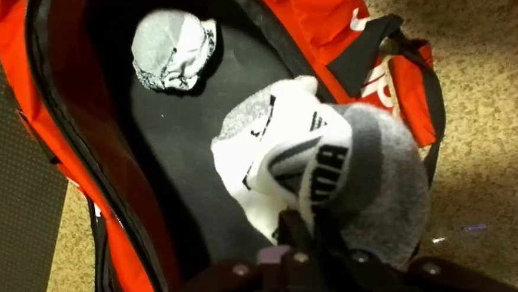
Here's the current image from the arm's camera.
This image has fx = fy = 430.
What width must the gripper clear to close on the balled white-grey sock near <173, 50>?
8.6 cm

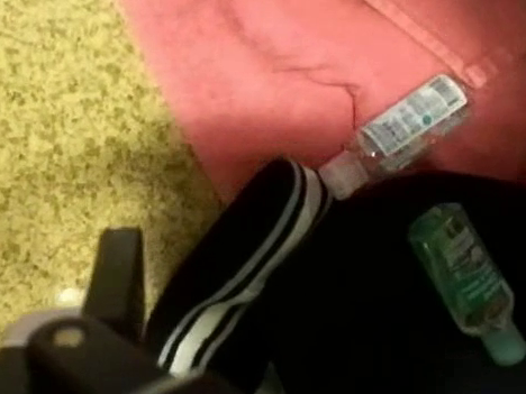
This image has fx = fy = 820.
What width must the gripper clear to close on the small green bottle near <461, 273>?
3.9 cm

